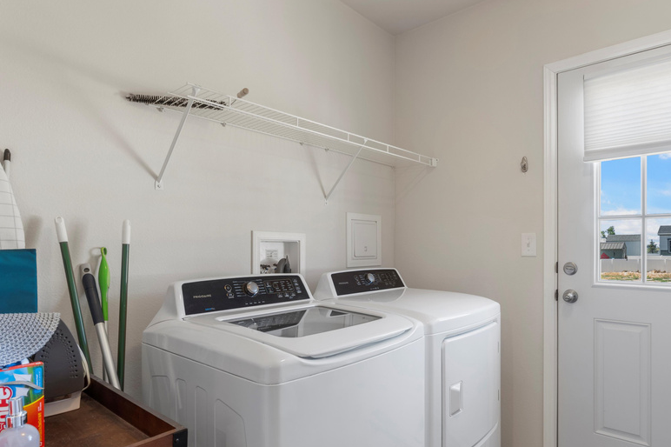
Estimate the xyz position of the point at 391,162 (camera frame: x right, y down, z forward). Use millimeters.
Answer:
(364, -382, 2689)

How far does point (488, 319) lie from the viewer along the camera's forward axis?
5.67 feet

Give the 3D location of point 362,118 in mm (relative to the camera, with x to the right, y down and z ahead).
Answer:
(167, -609, 2530)

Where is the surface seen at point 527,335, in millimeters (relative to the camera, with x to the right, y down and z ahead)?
(981, 570, 2068)

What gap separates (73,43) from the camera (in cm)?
151

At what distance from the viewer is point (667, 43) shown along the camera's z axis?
1.72 meters

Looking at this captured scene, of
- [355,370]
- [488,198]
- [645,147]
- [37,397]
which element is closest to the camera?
[37,397]

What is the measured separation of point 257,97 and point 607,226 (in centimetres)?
172

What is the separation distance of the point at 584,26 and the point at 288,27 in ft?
4.63

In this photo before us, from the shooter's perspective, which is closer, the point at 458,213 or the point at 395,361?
the point at 395,361

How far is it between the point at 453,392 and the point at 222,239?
111 cm

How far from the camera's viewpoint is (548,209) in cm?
201

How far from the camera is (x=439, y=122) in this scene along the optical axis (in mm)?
2515

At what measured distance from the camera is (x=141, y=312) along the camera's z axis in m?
1.61

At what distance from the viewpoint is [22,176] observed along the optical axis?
1383mm

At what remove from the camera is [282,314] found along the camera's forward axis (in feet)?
5.21

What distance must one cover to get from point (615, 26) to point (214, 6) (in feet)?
5.77

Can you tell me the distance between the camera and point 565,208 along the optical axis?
199 cm

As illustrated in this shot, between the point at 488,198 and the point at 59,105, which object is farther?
the point at 488,198

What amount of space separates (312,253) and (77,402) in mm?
1239

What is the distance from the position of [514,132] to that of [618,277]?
872 mm

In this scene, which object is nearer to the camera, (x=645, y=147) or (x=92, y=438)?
(x=92, y=438)

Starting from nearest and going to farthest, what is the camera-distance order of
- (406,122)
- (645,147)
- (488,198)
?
1. (645,147)
2. (488,198)
3. (406,122)
